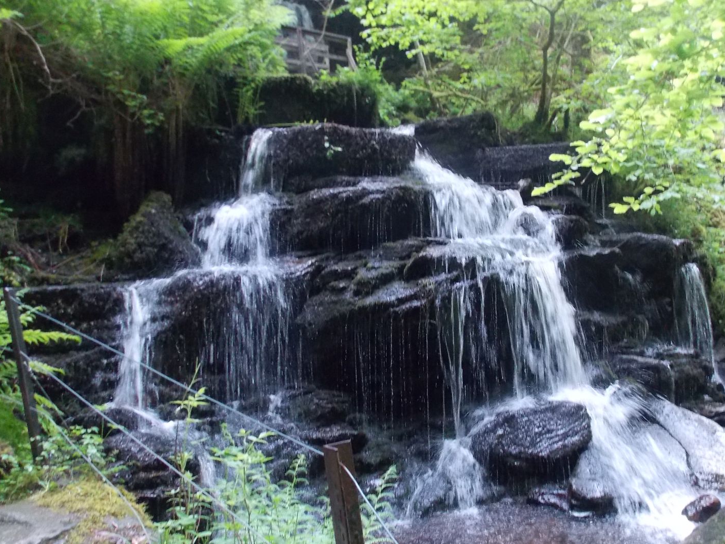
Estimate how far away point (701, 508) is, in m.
4.48
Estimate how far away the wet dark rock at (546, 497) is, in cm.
482.0
